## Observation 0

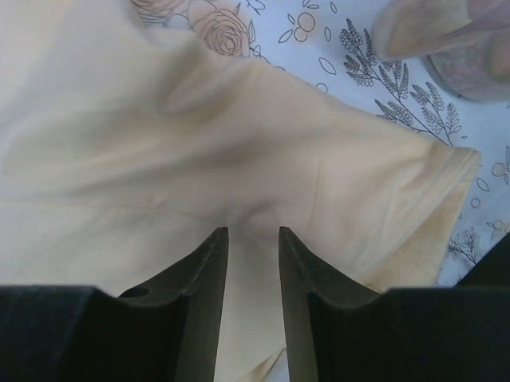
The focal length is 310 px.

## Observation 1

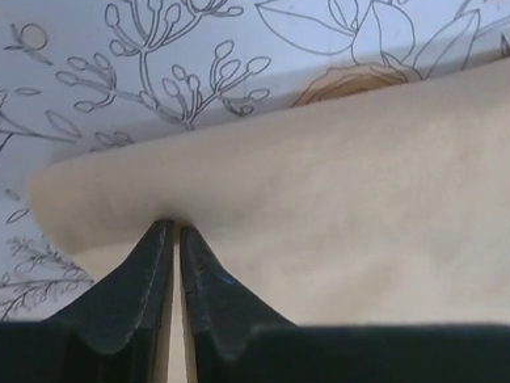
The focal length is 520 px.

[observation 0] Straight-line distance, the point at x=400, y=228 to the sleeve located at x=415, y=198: 2 centimetres.
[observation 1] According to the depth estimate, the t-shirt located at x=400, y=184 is 15 centimetres from the camera.
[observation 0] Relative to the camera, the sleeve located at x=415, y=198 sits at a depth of 17 centimetres.
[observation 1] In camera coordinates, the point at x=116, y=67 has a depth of 13 centimetres.
